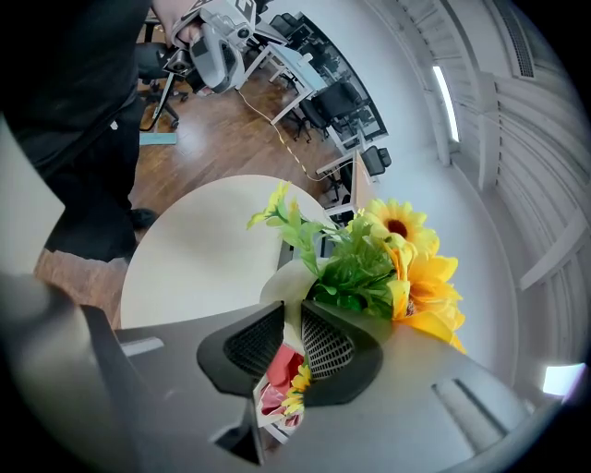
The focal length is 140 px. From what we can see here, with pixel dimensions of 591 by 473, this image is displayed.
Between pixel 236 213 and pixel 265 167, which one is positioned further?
pixel 265 167

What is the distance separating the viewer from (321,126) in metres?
1.766

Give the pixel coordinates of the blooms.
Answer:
[406, 269]

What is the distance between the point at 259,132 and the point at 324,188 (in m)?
1.377

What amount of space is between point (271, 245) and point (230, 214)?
153 mm

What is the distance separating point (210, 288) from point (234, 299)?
2.62 inches

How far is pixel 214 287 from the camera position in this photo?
286 mm

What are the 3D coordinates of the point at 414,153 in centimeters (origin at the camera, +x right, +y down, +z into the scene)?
(312.7, -205.8, 265.9)

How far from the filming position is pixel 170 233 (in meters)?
0.237

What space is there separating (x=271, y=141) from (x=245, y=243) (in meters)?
1.684

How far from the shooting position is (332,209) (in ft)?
4.353

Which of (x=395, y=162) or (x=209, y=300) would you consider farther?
(x=395, y=162)

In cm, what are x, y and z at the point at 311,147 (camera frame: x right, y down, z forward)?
(31.9, -155.0, 228.5)

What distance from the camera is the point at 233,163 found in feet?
3.781

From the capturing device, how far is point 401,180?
8.964 feet

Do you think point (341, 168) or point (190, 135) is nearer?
point (190, 135)

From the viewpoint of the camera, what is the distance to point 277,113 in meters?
1.745

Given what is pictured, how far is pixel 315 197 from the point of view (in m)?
2.092
